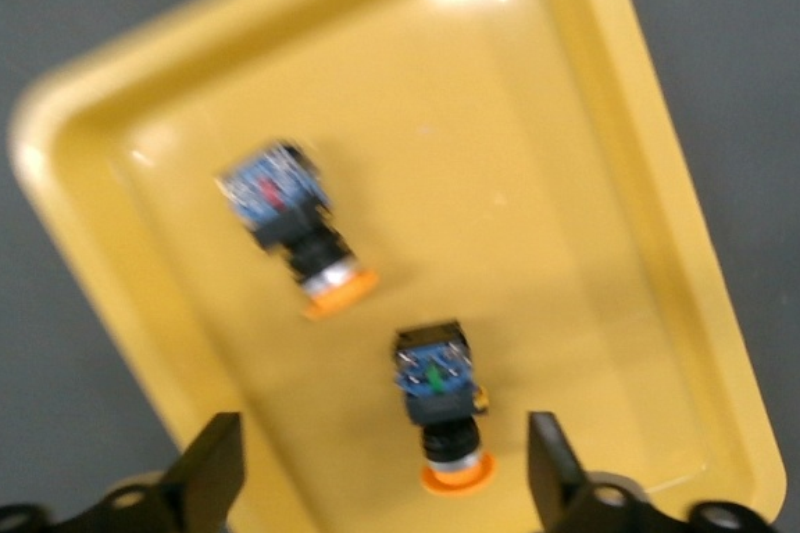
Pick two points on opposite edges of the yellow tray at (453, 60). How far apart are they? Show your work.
Real span ≈ 26.7 cm
Edge pixels: (129, 363), (688, 177)
Span in pixels = √((688 - 129)² + (363 - 177)²) = 589 px
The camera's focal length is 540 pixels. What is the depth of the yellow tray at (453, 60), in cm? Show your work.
Distance = focal length × real span / span in pixels = 540 × 26.7 / 589 = 24.5 cm
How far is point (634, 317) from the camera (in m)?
0.271
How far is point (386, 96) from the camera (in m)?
0.252
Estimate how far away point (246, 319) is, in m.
0.277
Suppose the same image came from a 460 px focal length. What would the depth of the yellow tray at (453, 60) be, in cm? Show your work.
Distance = focal length × real span / span in pixels = 460 × 26.7 / 589 = 20.9 cm
